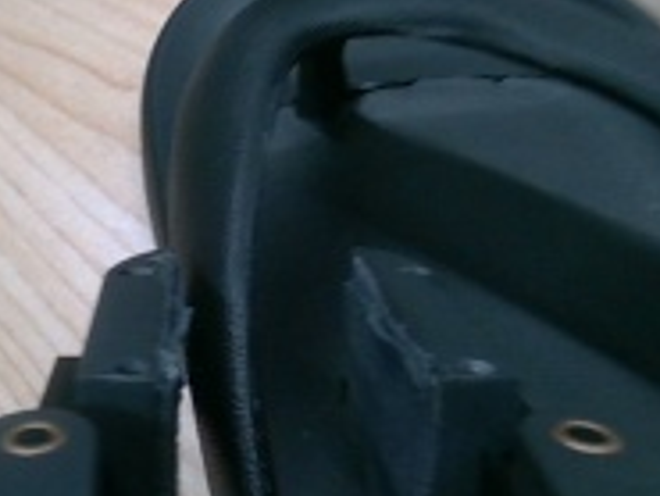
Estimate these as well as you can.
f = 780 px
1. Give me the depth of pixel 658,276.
149 mm from the camera.
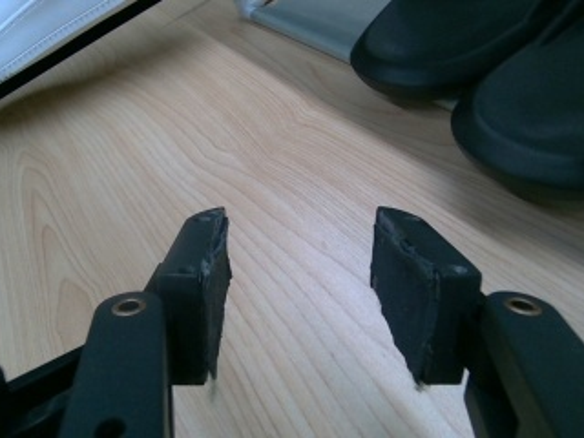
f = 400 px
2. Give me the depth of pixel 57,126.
350 mm from the camera.
